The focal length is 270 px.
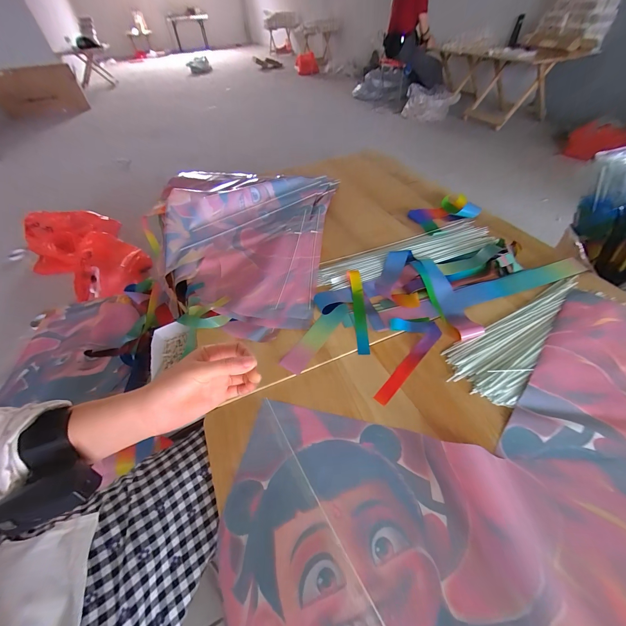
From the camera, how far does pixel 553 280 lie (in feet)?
1.734

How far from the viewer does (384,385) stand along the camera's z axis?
0.416 m

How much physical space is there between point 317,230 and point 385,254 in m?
0.176

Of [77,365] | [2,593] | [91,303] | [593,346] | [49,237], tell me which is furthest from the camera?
[49,237]

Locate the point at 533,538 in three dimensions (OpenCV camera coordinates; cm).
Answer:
(23.6, 24.1, 29.0)

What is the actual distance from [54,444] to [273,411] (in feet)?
0.766

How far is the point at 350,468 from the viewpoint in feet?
1.134

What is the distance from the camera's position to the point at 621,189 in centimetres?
62.8

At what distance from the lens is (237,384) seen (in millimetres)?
345

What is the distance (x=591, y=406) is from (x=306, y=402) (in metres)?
0.398

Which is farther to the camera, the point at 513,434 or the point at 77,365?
the point at 77,365

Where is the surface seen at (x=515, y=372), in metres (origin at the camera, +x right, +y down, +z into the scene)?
(0.306, 0.090, 0.412)

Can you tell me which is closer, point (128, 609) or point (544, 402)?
point (128, 609)

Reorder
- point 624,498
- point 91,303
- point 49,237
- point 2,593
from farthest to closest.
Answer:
point 49,237
point 91,303
point 624,498
point 2,593

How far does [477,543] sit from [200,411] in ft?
1.096

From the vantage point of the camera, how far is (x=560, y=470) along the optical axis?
0.335 m

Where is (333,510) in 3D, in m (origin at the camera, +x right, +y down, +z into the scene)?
(0.024, 0.232, 0.319)

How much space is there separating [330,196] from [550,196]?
5.107 ft

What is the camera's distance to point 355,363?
17.55 inches

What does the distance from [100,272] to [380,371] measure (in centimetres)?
149.5

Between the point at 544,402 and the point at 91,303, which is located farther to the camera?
the point at 91,303

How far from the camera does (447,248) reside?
61.4cm

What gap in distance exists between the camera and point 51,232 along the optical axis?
141.4 centimetres
